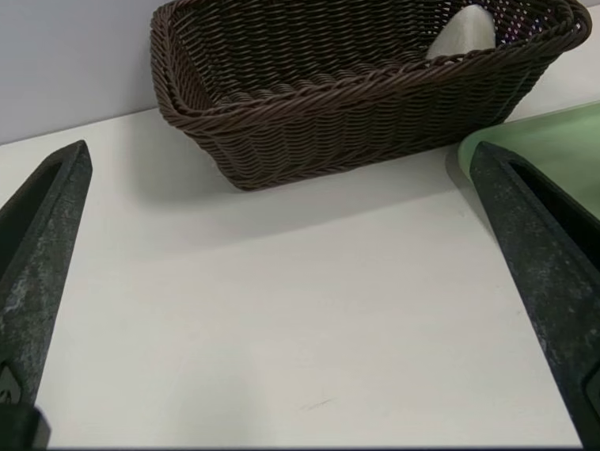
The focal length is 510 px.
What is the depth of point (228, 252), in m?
0.37
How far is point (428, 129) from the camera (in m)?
0.38
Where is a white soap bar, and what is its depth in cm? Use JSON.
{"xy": [466, 36], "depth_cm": 36.1}
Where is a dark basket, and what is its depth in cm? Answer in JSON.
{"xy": [290, 33], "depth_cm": 48.4}
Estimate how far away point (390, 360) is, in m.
0.29
